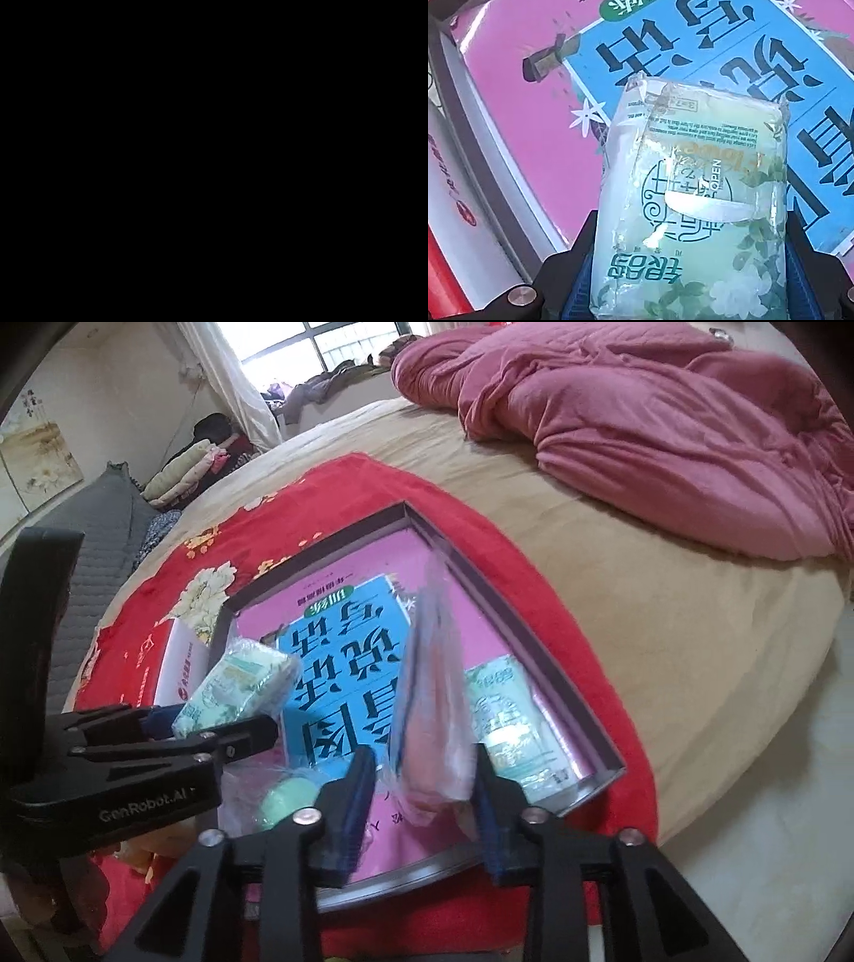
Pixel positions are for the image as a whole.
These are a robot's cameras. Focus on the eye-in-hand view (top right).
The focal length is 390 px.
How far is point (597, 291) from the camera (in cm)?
8.9
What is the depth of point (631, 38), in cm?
20.0
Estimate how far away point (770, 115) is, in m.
0.122
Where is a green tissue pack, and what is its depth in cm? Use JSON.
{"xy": [694, 211], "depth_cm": 10.1}
